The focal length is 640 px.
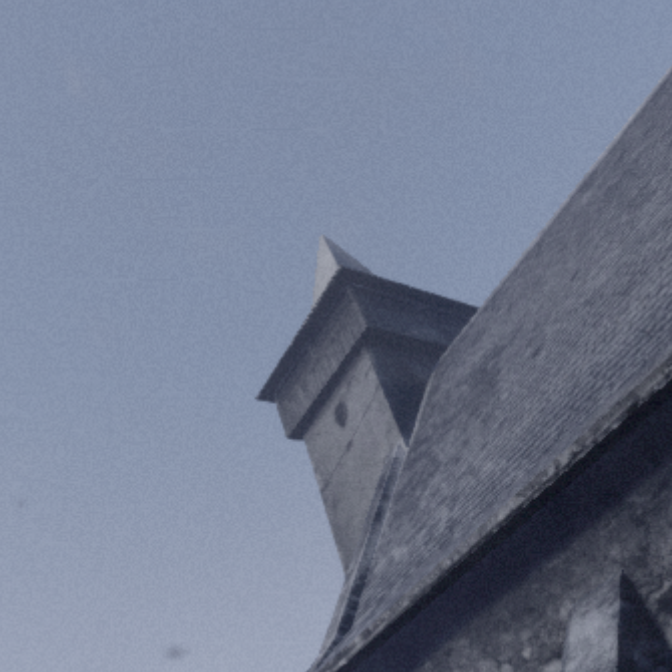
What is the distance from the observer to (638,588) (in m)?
5.10

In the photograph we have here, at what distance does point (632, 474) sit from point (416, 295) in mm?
10391

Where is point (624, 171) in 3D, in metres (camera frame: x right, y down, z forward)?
(4.40, -2.44, 9.56)

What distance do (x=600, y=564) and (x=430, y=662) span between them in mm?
2670

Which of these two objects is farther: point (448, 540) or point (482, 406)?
point (482, 406)

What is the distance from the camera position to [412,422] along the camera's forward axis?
12655 mm

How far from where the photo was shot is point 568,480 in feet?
18.8

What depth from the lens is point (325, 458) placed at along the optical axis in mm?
14364

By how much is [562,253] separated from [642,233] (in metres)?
2.66

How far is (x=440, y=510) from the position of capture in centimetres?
819

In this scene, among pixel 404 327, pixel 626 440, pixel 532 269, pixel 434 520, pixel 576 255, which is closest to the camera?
pixel 626 440

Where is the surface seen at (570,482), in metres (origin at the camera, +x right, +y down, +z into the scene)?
(2.26, 1.41, 5.85)

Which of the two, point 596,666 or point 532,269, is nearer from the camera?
point 596,666

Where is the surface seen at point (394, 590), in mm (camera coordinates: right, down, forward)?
(772, 3265, 7881)

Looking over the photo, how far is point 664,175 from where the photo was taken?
7.91 meters

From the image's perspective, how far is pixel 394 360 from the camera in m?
14.0

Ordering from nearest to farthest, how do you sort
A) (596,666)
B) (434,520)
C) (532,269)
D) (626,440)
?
(596,666), (626,440), (434,520), (532,269)

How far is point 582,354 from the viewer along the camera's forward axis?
693 cm

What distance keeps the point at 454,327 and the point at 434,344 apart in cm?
131

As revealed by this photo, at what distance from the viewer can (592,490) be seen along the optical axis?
5.66 metres

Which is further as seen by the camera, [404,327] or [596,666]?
[404,327]

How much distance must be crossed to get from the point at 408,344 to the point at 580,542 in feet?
29.0

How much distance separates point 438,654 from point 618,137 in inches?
352
